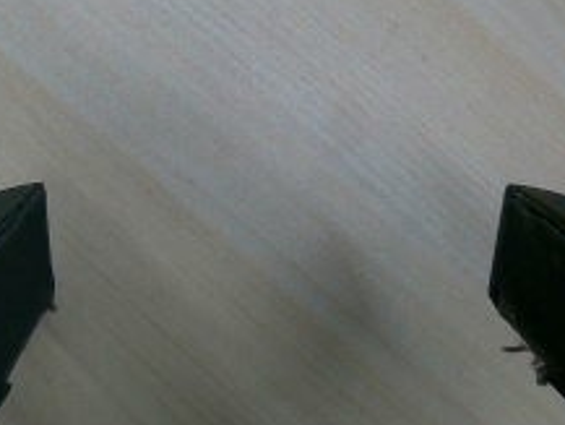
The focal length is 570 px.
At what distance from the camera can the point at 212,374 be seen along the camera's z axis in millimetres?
113

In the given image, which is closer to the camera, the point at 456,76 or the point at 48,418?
the point at 48,418

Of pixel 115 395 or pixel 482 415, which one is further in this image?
pixel 482 415

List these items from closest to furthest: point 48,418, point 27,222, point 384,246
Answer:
point 27,222
point 48,418
point 384,246

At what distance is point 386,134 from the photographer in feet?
0.423

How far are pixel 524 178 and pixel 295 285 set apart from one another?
6.2cm

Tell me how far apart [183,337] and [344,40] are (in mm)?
74

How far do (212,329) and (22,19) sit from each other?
7.3cm

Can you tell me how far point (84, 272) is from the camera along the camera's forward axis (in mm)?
107

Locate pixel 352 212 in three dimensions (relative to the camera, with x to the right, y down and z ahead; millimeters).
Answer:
(15, 0, 125)

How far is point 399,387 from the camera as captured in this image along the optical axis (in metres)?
0.125

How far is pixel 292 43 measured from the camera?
12.4 centimetres

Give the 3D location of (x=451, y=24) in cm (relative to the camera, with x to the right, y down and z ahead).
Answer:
(4.0, -4.5, 13.7)

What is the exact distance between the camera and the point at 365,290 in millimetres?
124

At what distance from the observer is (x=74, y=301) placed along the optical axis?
0.106 m

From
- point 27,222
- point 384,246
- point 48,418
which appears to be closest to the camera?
point 27,222

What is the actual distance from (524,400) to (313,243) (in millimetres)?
59

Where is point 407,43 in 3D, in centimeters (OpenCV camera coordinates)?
(2.9, -3.9, 13.3)

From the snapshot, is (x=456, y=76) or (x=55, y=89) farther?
(x=456, y=76)

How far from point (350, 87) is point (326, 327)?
5.2cm

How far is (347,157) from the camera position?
0.412ft

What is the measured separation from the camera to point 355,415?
0.121 m

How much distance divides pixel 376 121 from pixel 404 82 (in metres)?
0.012
